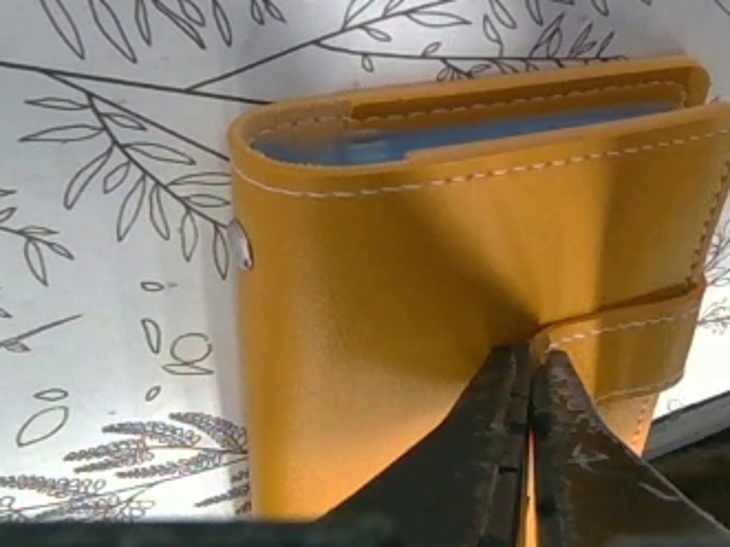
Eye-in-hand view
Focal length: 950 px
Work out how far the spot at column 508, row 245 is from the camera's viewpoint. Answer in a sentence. The camera is 134 millimeters from the spot at column 508, row 245.
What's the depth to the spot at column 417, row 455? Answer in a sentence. The camera is 99 millimeters from the spot at column 417, row 455.
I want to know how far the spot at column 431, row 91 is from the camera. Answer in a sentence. I'd say 129 millimeters.
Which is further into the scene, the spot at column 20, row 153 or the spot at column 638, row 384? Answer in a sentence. I'd go with the spot at column 638, row 384.
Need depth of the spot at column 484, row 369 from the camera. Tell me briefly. 132 millimeters from the camera.
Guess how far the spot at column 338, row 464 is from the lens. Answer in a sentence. It's 152 millimeters away.
